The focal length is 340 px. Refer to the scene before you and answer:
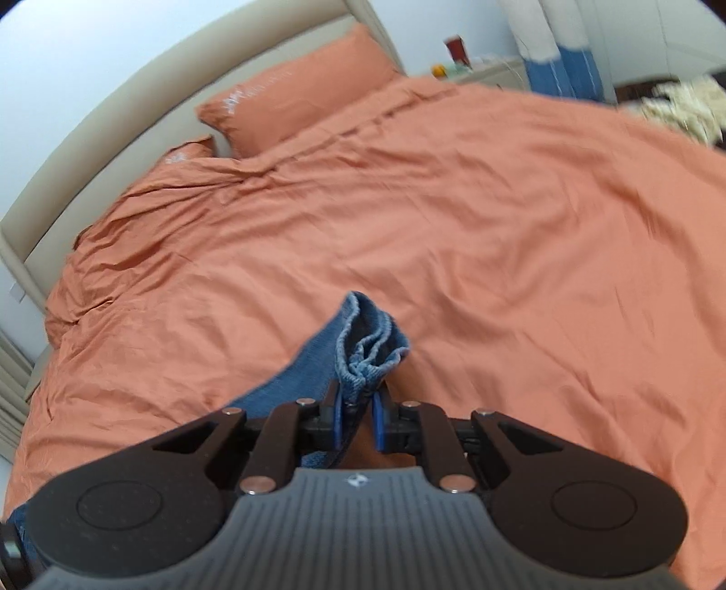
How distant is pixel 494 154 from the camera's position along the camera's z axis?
440 mm

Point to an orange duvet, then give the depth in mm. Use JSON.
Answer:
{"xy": [454, 236], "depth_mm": 375}

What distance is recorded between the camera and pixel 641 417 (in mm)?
169

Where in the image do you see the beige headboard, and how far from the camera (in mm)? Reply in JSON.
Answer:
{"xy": [136, 114], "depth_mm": 932}

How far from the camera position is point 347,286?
1.296 ft

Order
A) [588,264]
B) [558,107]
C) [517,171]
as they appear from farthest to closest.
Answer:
[558,107] > [517,171] > [588,264]

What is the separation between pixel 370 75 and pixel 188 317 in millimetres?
959

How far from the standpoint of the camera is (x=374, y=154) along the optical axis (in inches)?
23.19

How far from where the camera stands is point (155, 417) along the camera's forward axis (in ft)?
1.274

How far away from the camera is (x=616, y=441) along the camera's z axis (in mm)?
166

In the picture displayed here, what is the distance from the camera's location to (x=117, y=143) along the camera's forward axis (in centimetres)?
95.5

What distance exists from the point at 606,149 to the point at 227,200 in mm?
827

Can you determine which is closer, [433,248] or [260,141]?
[433,248]

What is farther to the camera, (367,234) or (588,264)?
(367,234)

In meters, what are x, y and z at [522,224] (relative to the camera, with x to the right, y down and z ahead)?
(0.175, -0.090, 0.334)

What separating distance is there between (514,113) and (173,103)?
1.185 metres

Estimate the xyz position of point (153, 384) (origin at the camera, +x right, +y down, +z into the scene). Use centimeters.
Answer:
(-31.2, 11.6, 42.9)

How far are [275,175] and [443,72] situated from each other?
98.1 centimetres

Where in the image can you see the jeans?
[370, 350]

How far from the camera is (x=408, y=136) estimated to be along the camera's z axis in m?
0.603
